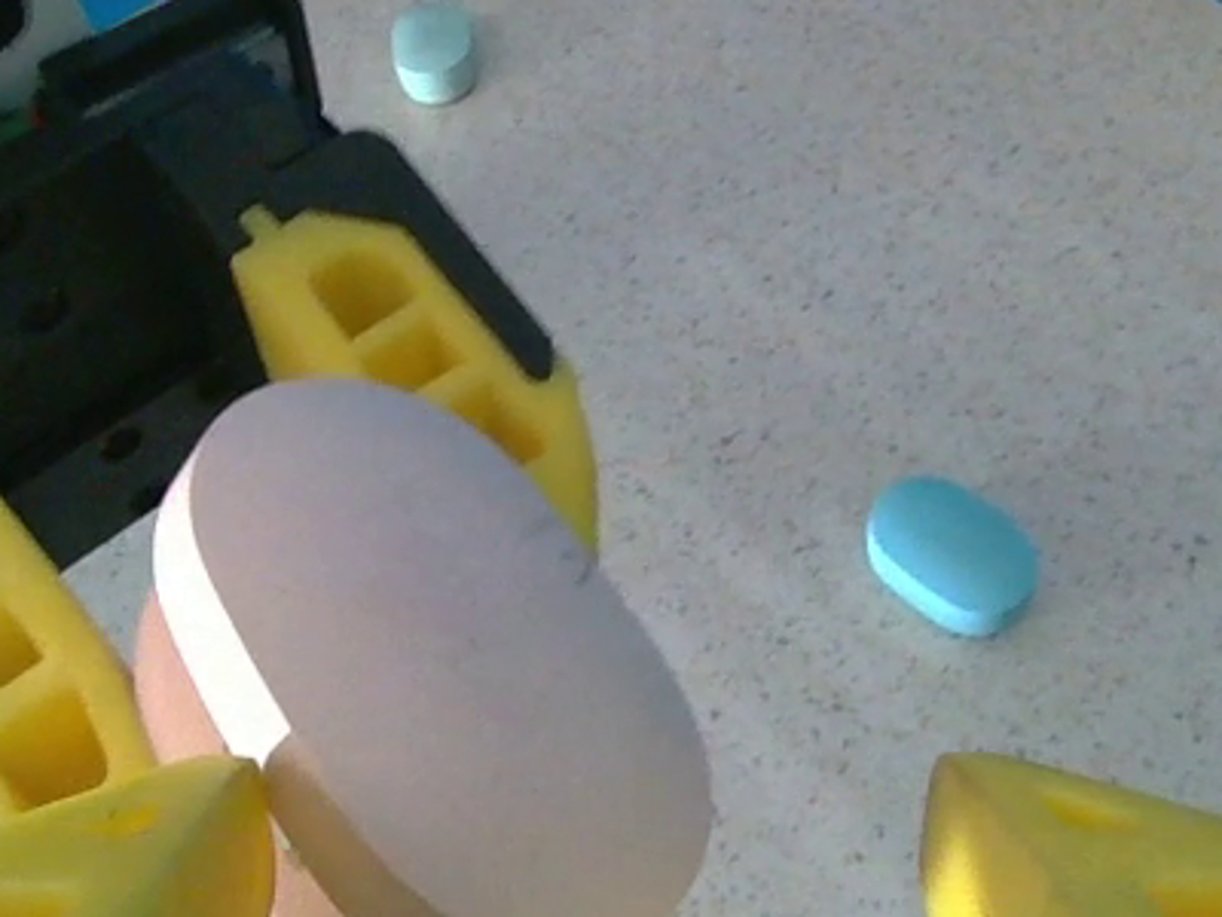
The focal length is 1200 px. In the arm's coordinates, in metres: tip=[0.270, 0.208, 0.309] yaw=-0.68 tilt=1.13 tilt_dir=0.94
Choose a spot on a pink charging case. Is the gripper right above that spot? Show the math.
Pink charging case: pixel (362, 912)
Spot straight below the gripper: (600, 830)
Gap right in the image ≈ -0.018 m
Gap up in the image ≈ -0.007 m
Image right, in the arm's axes = (cos(yaw), sin(yaw)) = (cos(-0.68), sin(-0.68)) = (0.778, -0.629)
Image up, in the arm's axes = (-sin(yaw), cos(yaw)) = (0.629, 0.778)
Move = gap right * image right + gap up * image up = -0.018 * (0.778, -0.629) + (-0.007) * (0.629, 0.778) = (-0.018, 0.006) m
Target = tip + move = (0.270, 0.208) + (-0.018, 0.006) = (0.252, 0.214) m
Length of the move = sqrt((-0.018)^2 + 0.006^2) = 0.019 m
Lined up (within 0.02 m)? 0.019 < 0.02, so yes
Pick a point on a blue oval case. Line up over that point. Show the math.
Blue oval case: pixel (951, 554)
Spot straight below the gripper: (600, 830)
Gap right in the image ≈ 0.092 m
Gap up in the image ≈ 0.169 m
Image right, in the arm's axes = (cos(yaw), sin(yaw)) = (cos(-0.68), sin(-0.68)) = (0.778, -0.629)
Image up, in the arm's axes = (-sin(yaw), cos(yaw)) = (0.629, 0.778)
Move = gap right * image right + gap up * image up = 0.092 * (0.778, -0.629) + 0.169 * (0.629, 0.778) = (0.178, 0.074) m
Target = tip + move = (0.270, 0.208) + (0.178, 0.074) = (0.448, 0.282) m
Length of the move = sqrt(0.178^2 + 0.074^2) = 0.193 m
Lined up already (within 0.02 m)? 0.193 >= 0.02, so no
